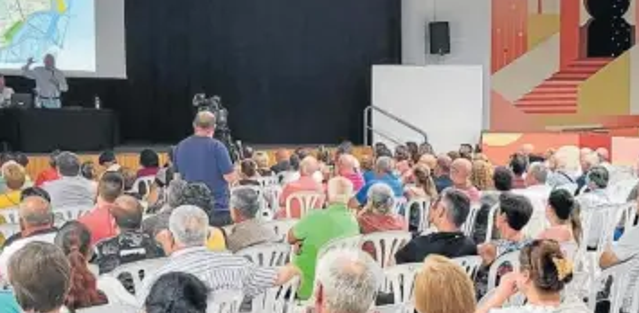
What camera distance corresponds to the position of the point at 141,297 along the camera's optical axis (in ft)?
13.2

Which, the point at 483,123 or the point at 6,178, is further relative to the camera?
the point at 483,123

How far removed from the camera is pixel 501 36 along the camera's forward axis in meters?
18.8

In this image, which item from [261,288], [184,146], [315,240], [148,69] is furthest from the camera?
[148,69]

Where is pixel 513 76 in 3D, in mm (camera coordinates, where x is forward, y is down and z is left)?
(18956, -1344, -3263)

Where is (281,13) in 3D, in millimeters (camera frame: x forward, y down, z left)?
(16911, -2120, 557)

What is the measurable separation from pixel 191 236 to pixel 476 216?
123 inches

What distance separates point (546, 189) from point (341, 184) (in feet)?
9.59

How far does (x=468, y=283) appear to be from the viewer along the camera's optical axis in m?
3.27

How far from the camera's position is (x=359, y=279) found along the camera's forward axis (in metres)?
2.99

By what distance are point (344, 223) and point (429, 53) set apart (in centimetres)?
1215

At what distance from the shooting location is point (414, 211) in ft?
26.3

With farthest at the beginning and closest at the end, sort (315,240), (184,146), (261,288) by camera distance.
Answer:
(184,146), (315,240), (261,288)

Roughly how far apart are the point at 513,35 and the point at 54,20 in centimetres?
799

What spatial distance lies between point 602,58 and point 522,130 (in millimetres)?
1813

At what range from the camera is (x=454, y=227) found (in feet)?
17.7

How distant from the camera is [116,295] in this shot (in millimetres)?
4279

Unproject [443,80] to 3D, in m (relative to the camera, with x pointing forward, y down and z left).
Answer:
(16.73, -1.13, -1.84)

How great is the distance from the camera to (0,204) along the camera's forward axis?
7.67m

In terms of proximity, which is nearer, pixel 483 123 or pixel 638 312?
pixel 638 312

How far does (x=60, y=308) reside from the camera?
10.6ft

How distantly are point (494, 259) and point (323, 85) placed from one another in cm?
1227

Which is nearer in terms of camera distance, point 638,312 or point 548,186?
point 638,312
